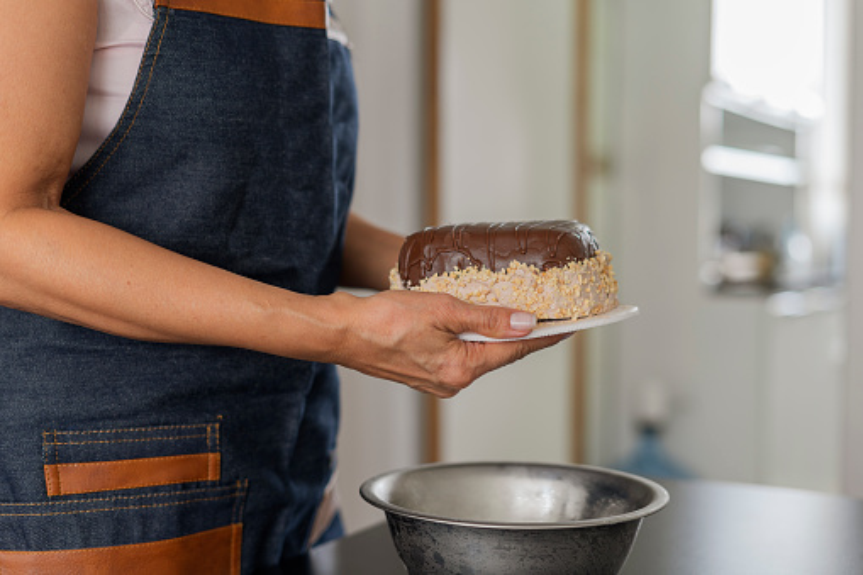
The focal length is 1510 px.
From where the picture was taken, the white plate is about 3.9 feet away.
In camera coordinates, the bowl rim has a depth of 3.4 feet.
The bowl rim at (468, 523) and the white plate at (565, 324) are 0.7 feet apart.
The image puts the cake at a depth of 4.0 feet.
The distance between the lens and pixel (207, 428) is 4.0 feet.
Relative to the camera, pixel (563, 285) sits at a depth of 4.0 feet.
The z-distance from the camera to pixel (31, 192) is 3.5 feet.
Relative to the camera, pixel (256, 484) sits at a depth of 4.1 feet.
